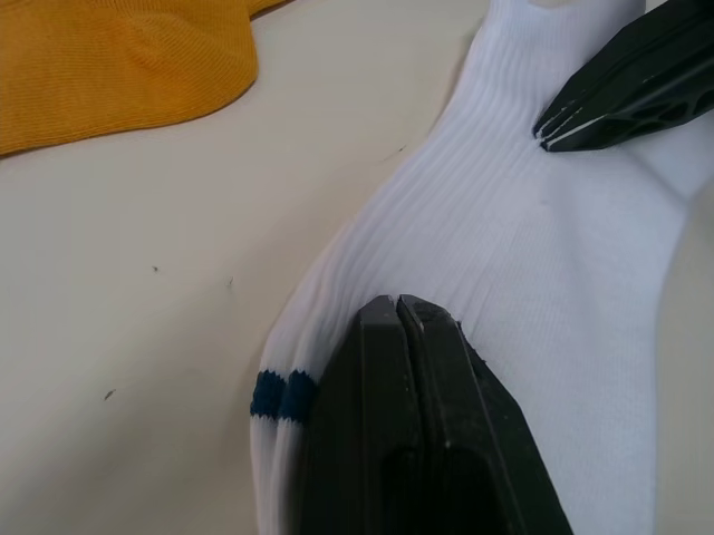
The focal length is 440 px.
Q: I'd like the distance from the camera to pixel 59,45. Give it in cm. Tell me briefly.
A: The depth of pixel 59,45 is 11.6 cm.
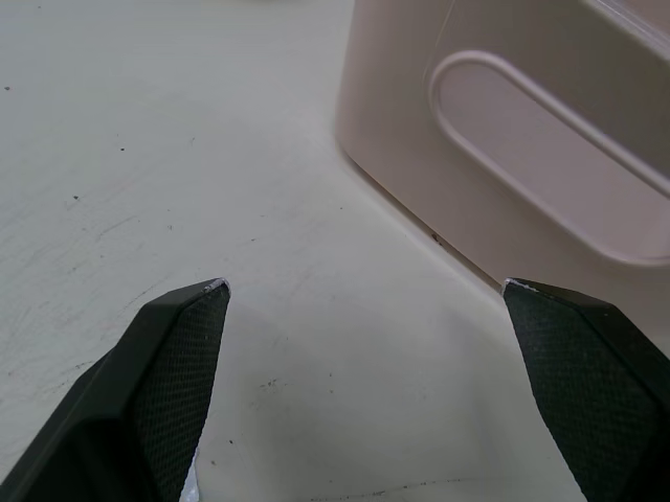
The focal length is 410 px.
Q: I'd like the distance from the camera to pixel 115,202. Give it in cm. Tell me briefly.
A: The depth of pixel 115,202 is 13.6 cm.
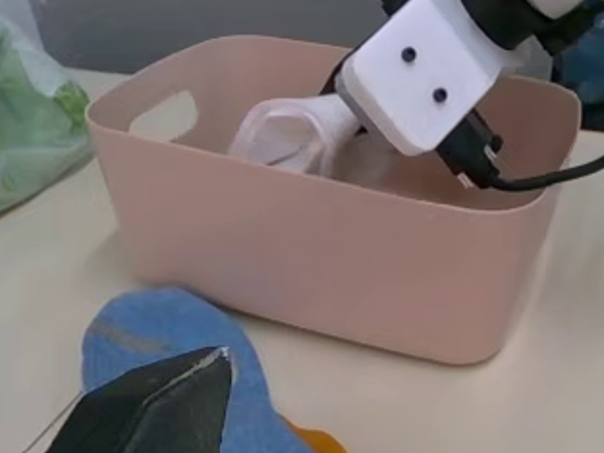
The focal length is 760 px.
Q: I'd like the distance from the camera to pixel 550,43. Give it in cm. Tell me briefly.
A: The depth of pixel 550,43 is 31.5 cm.
